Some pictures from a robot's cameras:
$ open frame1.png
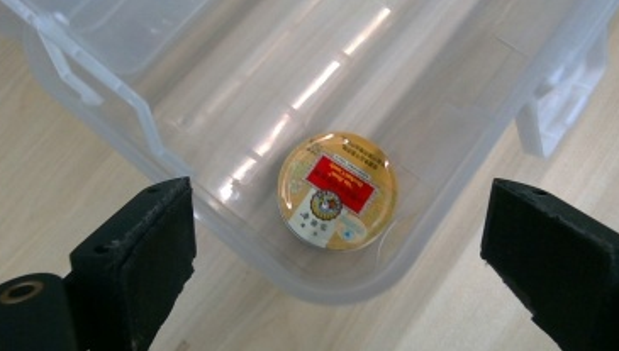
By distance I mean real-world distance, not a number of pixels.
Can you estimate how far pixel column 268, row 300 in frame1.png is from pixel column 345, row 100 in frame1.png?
Around 0.140 meters.
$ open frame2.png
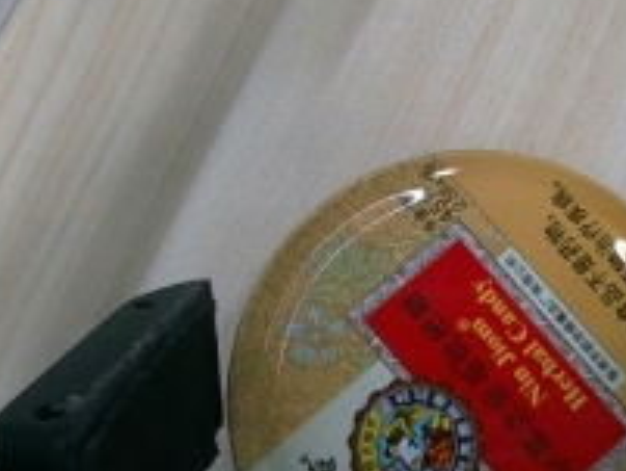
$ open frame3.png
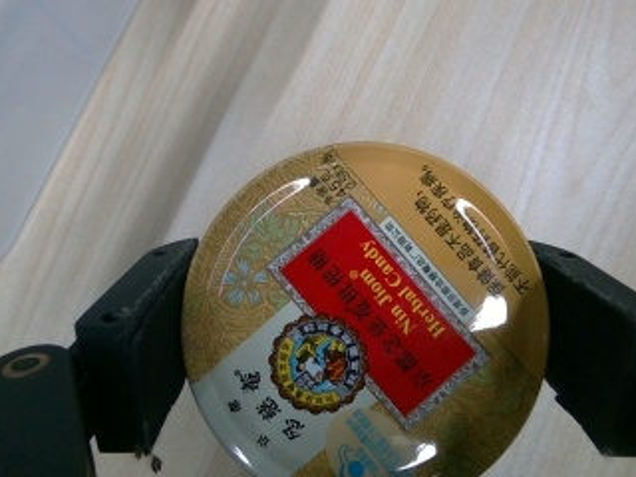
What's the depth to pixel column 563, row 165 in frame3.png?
Close to 0.148 meters.
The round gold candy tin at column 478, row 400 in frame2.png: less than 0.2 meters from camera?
Yep.
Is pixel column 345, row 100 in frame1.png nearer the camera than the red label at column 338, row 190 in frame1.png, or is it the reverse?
Going with the red label at column 338, row 190 in frame1.png.
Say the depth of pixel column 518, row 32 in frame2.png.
It's roughly 0.126 meters from the lens.
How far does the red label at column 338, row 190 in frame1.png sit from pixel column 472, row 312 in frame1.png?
About 0.109 meters apart.
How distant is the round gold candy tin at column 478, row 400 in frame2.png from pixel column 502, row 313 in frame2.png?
Straight line: 0.013 meters.
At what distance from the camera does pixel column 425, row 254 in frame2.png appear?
Roughly 0.096 meters from the viewpoint.
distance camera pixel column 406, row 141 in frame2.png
Depth: 0.124 meters.
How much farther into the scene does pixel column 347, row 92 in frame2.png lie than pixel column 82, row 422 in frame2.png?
It's 0.062 meters deeper.
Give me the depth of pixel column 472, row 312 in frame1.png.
About 0.219 meters.
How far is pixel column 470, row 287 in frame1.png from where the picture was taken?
It's about 0.222 meters away.
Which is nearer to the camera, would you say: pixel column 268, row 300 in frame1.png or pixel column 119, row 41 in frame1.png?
I'd say pixel column 268, row 300 in frame1.png.
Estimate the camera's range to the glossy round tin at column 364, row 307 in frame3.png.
Approximately 0.076 meters.
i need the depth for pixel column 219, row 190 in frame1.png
The depth is 0.240 meters.
